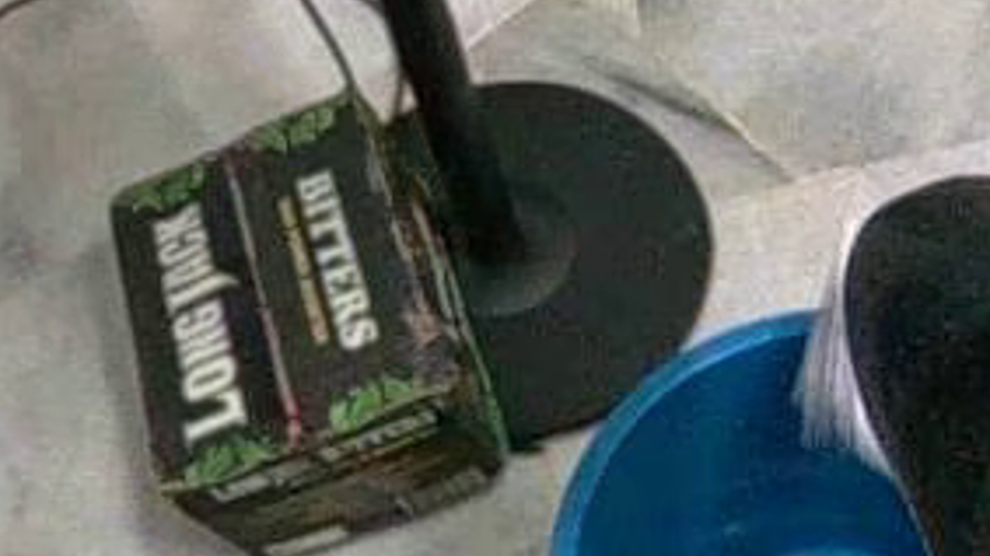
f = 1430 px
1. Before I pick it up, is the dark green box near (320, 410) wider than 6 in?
yes
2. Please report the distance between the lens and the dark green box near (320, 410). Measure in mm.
824 mm
